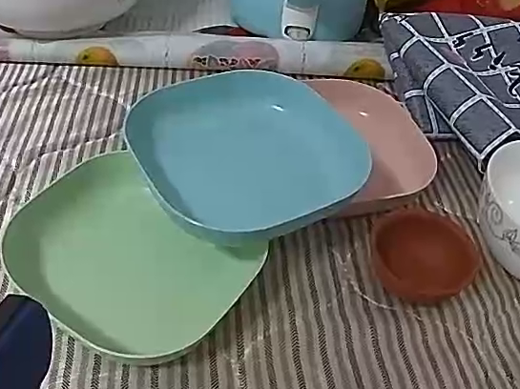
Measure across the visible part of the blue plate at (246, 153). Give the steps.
Physical span ≈ 13.9 cm
Opposite edges: (149, 183), (350, 123)
Span in the image = √((350 - 149)² + (183 - 123)²) = 210 px
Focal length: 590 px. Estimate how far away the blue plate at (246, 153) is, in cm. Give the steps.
Distance from the camera = focal length × physical span / span in the image = 590 × 13.9 / 210 = 39.1 cm
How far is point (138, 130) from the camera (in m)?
0.372
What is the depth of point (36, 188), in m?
0.383
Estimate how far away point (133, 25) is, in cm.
58.2
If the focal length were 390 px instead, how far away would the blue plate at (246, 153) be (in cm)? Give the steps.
Distance from the camera = focal length × physical span / span in the image = 390 × 13.9 / 210 = 25.8 cm
